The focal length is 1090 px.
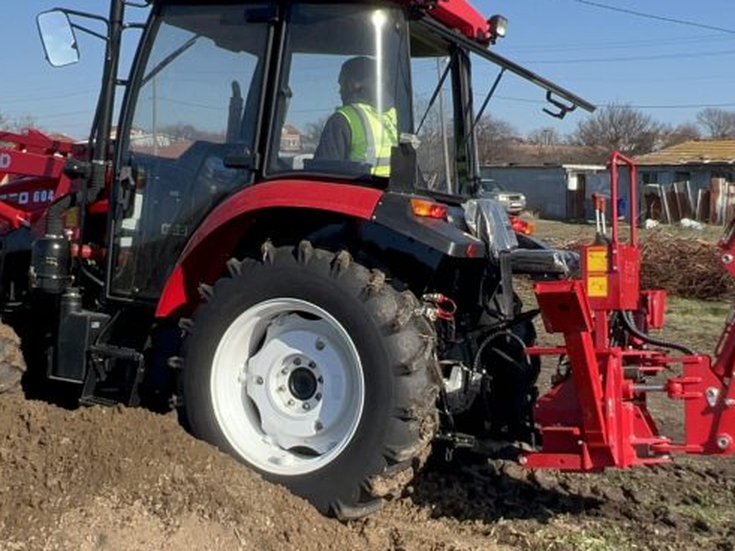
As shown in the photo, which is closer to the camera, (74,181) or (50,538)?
(50,538)

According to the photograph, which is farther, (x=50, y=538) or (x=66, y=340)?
(x=66, y=340)

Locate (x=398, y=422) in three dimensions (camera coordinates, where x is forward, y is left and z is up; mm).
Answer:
(4381, -127, -595)

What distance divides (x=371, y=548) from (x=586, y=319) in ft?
4.17

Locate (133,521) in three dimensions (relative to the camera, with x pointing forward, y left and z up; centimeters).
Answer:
(414, 89, -94)

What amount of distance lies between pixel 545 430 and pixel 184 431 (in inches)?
62.2

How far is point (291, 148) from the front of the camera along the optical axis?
201 inches

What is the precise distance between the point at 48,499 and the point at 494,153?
65667 mm

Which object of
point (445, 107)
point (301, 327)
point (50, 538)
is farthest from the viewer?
point (445, 107)

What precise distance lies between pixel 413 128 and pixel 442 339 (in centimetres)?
107

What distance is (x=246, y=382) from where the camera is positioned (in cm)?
492

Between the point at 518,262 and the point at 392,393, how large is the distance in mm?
1076

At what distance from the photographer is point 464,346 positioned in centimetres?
504

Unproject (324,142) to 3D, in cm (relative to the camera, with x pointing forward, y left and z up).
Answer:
(502, 20, 61)

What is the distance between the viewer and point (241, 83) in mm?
5287

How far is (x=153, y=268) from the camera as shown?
5.50m

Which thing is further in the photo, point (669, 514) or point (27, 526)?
point (669, 514)

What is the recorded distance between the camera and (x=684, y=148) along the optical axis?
4656 cm

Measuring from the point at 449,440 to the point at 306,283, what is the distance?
3.20 feet

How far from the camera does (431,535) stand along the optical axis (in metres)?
4.71

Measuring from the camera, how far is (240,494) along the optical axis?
4362mm

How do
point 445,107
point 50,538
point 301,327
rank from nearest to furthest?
point 50,538 → point 301,327 → point 445,107

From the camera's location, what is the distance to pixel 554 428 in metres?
4.67
